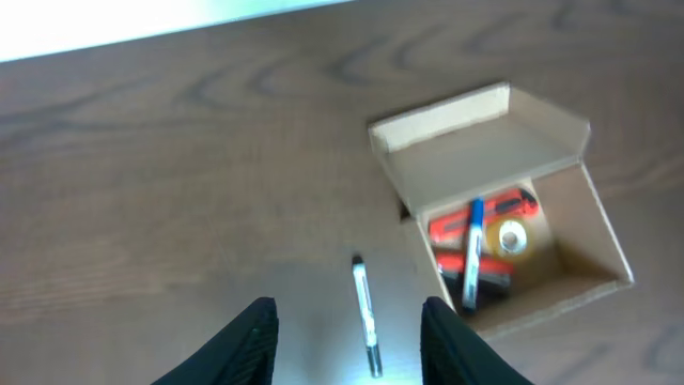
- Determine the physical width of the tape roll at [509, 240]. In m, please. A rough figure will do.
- around 0.06 metres
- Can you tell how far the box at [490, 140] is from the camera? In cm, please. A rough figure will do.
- around 44 centimetres
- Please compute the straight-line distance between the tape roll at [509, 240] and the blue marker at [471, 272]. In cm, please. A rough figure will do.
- around 8 centimetres
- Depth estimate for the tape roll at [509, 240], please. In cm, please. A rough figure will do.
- around 45 centimetres
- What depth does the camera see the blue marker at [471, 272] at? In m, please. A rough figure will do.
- around 0.41 metres
